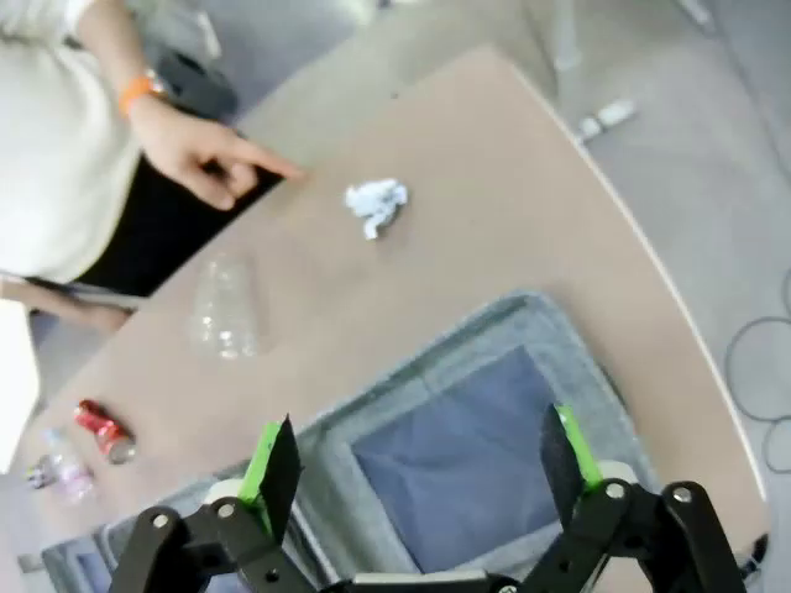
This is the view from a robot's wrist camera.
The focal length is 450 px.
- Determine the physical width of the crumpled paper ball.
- roughly 5.8 cm
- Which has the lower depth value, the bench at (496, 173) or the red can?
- the bench
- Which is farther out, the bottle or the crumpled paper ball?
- the bottle
